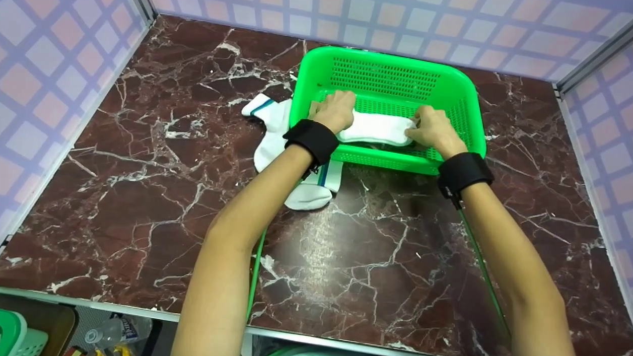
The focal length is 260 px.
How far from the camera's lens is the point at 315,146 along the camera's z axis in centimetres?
38.8

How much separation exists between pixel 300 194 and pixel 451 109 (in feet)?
1.325

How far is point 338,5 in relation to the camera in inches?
26.93

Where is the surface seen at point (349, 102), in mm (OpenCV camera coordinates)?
(57, -132, 466)

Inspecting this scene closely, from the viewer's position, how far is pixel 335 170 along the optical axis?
21.56 inches

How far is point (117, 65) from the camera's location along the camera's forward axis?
2.292 feet

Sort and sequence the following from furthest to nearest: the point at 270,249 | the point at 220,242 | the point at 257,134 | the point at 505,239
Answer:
1. the point at 257,134
2. the point at 270,249
3. the point at 505,239
4. the point at 220,242

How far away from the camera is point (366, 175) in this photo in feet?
1.846

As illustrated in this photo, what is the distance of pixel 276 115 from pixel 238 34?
307 mm

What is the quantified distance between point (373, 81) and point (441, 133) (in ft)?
0.830

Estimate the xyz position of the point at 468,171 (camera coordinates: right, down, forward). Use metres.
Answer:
(0.234, -0.010, 0.406)

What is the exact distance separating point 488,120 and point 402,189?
0.320 m

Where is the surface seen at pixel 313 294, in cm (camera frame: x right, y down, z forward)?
(-0.5, 20.0, 45.0)

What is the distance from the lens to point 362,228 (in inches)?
20.08

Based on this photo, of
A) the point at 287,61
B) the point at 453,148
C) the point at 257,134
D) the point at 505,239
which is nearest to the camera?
the point at 505,239

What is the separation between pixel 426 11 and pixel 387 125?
0.342m

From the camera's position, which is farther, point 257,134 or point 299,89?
point 257,134

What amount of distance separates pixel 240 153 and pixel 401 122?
351mm

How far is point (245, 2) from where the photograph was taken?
0.713 meters

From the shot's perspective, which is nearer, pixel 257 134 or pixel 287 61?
pixel 257 134

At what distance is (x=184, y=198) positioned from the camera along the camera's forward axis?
19.89 inches

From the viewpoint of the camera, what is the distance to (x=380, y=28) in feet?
2.369

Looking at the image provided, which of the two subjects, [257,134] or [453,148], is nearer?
[453,148]
